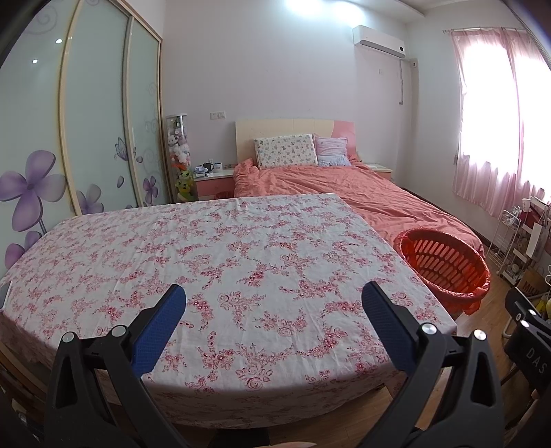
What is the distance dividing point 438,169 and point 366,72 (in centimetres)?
168.6

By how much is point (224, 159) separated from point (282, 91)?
1.10 m

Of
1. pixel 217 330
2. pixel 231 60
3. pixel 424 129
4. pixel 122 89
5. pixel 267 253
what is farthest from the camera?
pixel 424 129

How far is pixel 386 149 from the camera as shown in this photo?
2.74 meters

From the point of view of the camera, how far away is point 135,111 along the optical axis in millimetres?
1406

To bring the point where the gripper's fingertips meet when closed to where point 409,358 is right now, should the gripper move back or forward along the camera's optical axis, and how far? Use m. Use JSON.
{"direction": "back", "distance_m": 0.071}

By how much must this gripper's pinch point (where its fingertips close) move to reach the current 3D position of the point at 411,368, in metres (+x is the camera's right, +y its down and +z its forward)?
(0.054, 0.022, -0.075)

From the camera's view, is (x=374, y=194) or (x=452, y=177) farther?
(x=452, y=177)

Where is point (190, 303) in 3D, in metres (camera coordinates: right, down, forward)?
(-0.127, 0.120, 0.292)

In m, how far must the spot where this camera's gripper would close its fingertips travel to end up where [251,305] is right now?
0.19

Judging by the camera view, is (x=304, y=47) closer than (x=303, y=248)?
No

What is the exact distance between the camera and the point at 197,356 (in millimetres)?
212

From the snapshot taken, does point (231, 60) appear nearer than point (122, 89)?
No

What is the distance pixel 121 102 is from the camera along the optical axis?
118.3cm

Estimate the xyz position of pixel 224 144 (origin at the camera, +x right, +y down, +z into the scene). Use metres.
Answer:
(-0.599, -0.963, 2.364)

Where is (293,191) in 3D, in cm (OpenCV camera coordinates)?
(14.4, -24.6, 154.4)

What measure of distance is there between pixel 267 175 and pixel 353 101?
5.522 feet

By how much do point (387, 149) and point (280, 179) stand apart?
6.616ft

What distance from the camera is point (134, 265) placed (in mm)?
369

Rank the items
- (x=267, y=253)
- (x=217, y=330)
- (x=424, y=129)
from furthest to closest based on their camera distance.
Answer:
(x=424, y=129), (x=267, y=253), (x=217, y=330)

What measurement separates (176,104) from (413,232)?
2.62 metres

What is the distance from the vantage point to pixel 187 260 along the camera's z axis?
1.293 ft

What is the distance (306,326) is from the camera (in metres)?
0.26

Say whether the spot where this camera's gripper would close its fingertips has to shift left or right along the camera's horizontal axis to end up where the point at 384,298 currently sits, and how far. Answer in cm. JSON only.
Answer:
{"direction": "right", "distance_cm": 5.5}

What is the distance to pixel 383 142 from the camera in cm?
268.4

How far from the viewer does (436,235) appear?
0.48 meters

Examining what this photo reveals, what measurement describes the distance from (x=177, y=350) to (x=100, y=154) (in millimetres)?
1471
